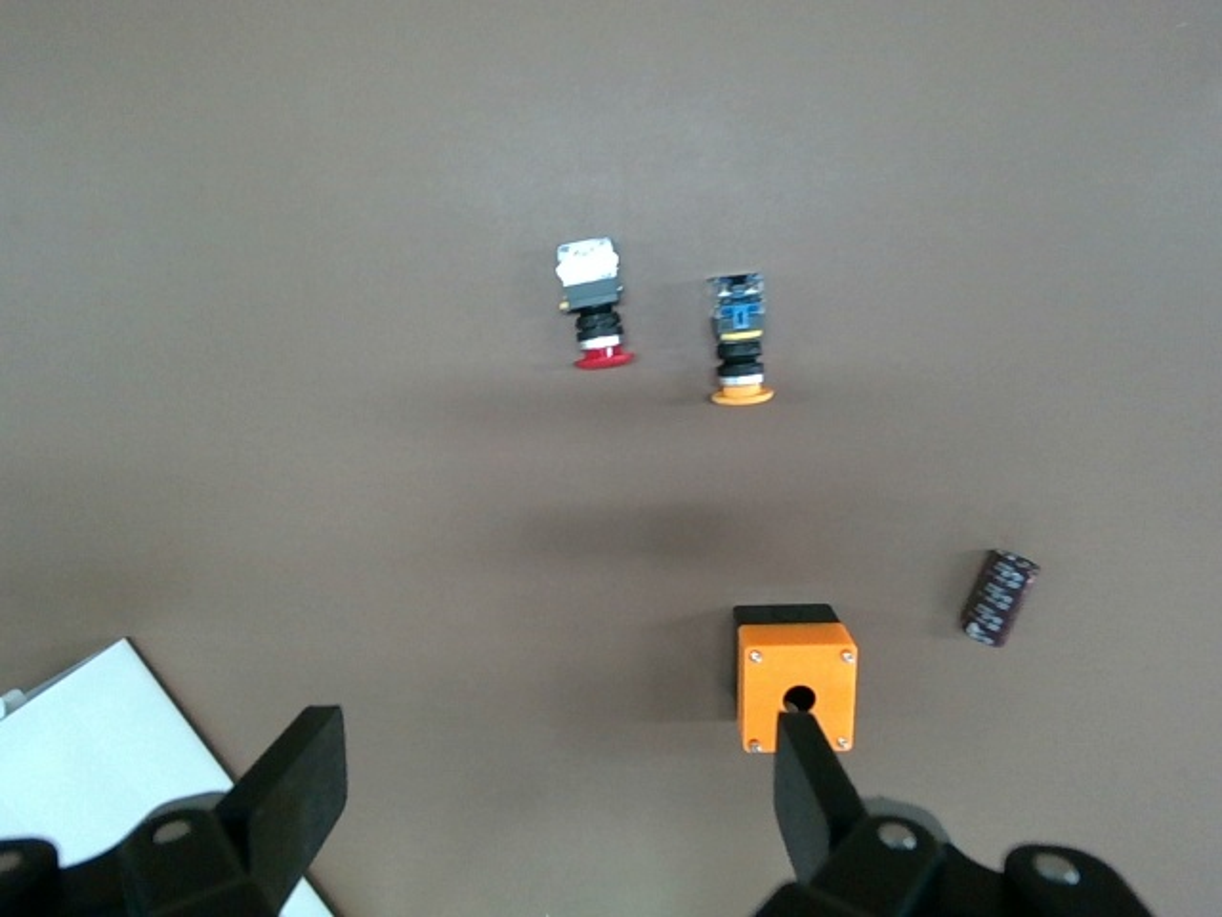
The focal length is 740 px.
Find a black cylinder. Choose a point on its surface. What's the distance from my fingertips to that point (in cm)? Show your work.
Where the fingertips would meet: at (567, 730), depth ≈ 16.4 cm
Black cylinder: at (997, 598), depth ≈ 50.3 cm
Forward = object depth - fingertip depth = 50.3 - 16.4 = 33.9 cm
Right of the fingertips ≈ 27.2 cm
Down from the fingertips ≈ 3.4 cm
Distance = sqrt(forward^2 + right^2 + down^2) = sqrt(33.9^2 + 27.2^2 + 3.4^2) = 43.6 cm
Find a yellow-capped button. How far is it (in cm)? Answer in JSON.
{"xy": [736, 342], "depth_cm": 45.7}
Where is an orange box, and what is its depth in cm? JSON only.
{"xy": [795, 671], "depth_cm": 47.7}
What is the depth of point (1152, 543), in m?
0.513
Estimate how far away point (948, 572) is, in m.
0.523
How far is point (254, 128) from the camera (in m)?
0.463
